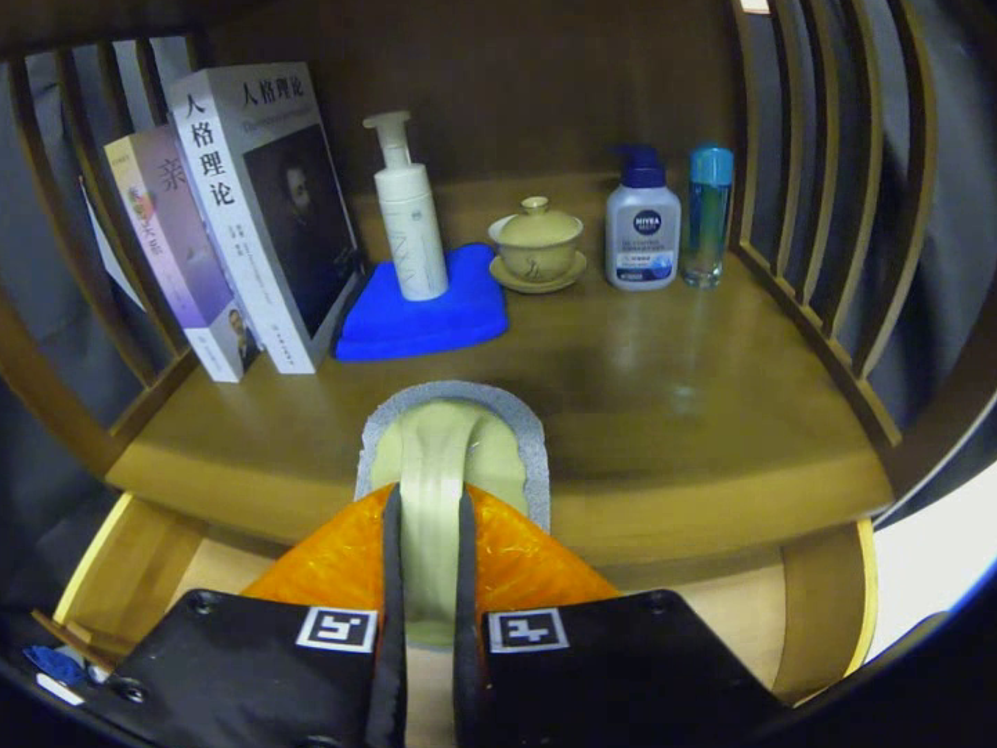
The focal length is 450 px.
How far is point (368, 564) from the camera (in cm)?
8.9
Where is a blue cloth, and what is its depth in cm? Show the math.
Location: (396, 328)
Edges: (346, 321), (501, 288)
Size in pixels = √((501 − 346)² + (321 − 288)²) = 158 px
Physical size ≈ 13.0 cm
Distance from the camera = focal length × physical size ÷ size in pixels = 450 × 13.0 ÷ 158 = 37.0 cm
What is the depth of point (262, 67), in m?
0.284
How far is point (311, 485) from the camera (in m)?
0.249
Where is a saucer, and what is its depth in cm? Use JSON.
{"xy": [513, 282], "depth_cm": 38.6}
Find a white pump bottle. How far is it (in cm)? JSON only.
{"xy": [403, 179], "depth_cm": 34.5}
